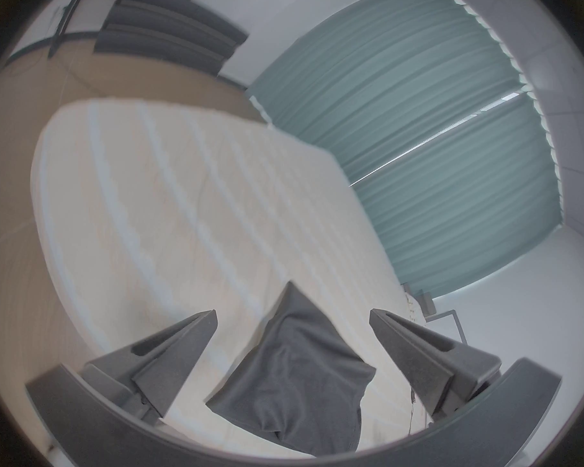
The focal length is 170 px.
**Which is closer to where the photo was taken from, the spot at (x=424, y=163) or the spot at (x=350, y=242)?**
The spot at (x=350, y=242)

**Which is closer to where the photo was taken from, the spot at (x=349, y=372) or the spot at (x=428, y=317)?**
The spot at (x=349, y=372)

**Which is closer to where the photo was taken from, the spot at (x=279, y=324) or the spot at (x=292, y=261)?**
The spot at (x=279, y=324)

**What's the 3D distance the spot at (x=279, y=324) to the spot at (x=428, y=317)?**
Approx. 82.6 inches

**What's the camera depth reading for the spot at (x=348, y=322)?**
Approx. 14.5 inches

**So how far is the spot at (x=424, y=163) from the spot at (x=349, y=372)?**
Approx. 67.6 inches

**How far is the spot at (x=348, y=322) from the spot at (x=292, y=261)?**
Approx. 9.0 inches

